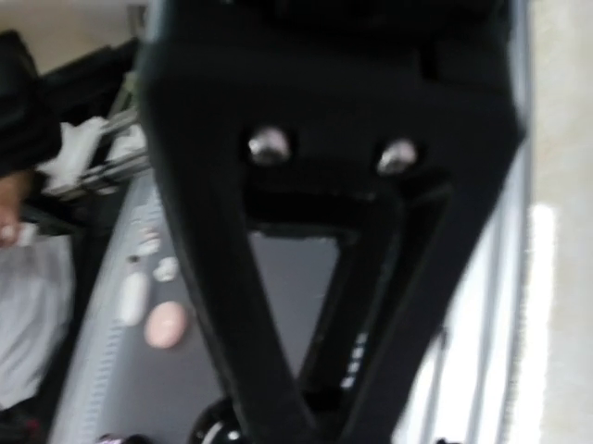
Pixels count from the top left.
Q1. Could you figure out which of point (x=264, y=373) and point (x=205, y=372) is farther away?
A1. point (x=205, y=372)

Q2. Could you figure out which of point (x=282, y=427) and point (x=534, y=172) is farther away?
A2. point (x=534, y=172)

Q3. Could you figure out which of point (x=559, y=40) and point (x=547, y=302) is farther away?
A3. point (x=559, y=40)

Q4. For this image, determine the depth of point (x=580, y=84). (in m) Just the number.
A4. 0.291

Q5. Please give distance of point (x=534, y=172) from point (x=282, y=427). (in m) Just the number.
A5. 0.284

